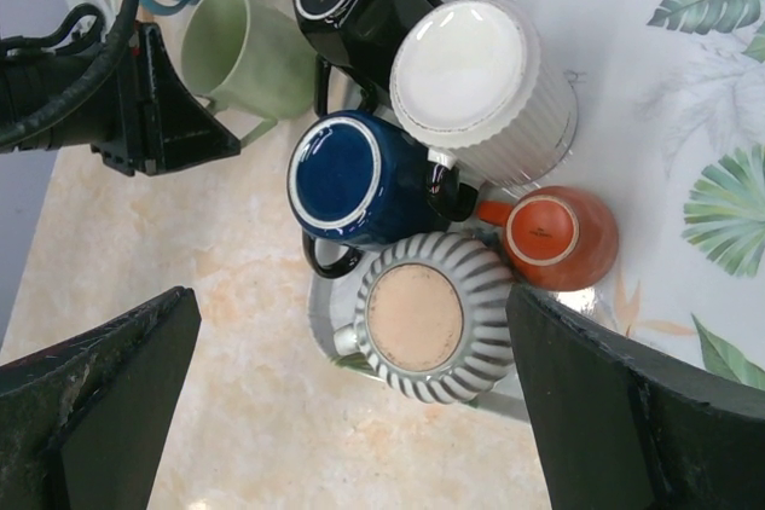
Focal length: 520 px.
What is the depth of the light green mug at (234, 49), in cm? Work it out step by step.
Physical size: about 11.6 cm
Edges: (194, 9), (299, 114)
Apparent size = sqrt((299 - 194)^2 + (114 - 9)^2) = 148 px
Depth = focal length * physical size / apparent size = 520 * 11.6 / 148 = 40.8 cm
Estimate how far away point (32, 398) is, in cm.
7.4
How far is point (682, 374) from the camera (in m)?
0.085
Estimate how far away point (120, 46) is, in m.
0.302
